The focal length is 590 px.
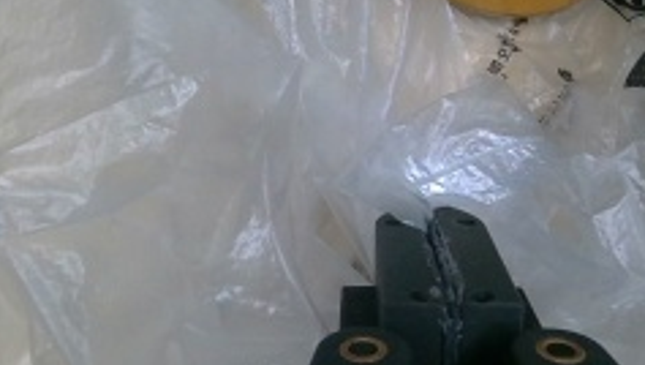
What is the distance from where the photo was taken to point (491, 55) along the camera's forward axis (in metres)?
0.132

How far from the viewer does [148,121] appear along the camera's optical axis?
13.8cm

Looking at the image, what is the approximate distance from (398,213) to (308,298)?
0.026 m

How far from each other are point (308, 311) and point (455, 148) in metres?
0.044

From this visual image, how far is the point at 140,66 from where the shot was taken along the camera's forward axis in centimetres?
14.4

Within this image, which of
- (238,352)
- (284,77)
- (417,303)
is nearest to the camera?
(417,303)

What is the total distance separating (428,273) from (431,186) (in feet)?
0.104

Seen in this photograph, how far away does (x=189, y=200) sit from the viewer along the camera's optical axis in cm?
13.1

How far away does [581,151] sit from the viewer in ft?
0.402

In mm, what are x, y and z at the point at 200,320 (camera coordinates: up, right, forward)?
(-28, -24, 119)

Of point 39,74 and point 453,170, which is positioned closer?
point 453,170

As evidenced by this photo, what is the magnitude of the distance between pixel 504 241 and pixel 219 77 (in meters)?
0.075

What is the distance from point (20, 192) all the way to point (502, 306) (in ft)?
0.334

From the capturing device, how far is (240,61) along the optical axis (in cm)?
14.1

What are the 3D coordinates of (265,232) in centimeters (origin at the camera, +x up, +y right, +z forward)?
(-1.1, -1.2, 12.5)

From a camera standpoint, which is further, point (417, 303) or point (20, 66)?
point (20, 66)

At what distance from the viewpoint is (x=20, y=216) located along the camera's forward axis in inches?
4.88

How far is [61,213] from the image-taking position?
12.6 centimetres

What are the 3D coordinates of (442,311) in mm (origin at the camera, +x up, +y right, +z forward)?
(-17, 16, 77)

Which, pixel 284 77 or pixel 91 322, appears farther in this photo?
pixel 284 77

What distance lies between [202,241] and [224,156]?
0.77 inches

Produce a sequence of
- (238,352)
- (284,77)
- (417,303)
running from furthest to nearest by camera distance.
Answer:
(284,77), (238,352), (417,303)

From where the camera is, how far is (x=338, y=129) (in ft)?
0.420
